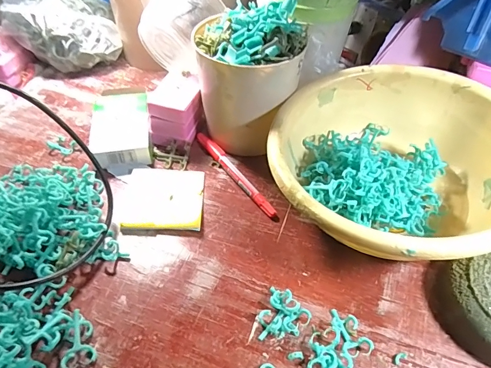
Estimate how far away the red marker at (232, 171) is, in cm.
41.2
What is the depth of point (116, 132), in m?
0.423
